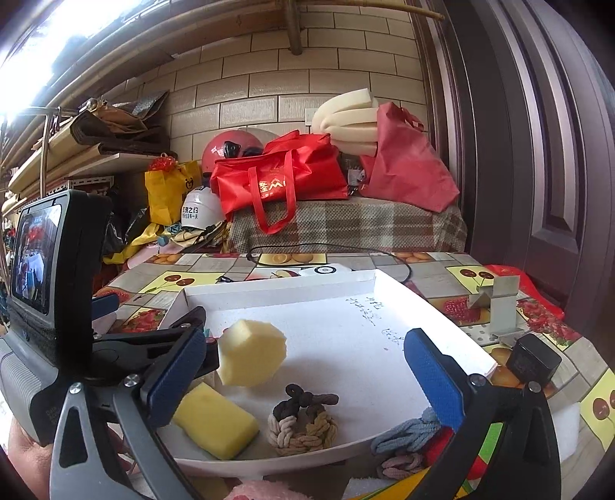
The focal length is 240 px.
(1) Find a white shallow box. Give the pixel, then the depth in centimeters.
Solution: (x=277, y=287), 33.6 cm
(2) Where in the image do you see a pale yellow foam block, and how far from the camera (in centimeters)?
Solution: (x=252, y=354), 16.8 cm
(3) Can you measure the surface at (x=432, y=322) to the surface at (x=440, y=265) in centimeters? Just the number.
Solution: 27.8
(4) Is a yellow sponge visible? (yes/no)
Solution: yes
(5) Give me the range from the camera to the surface at (x=411, y=439). [centimeters] Just the number.
Solution: 9.6
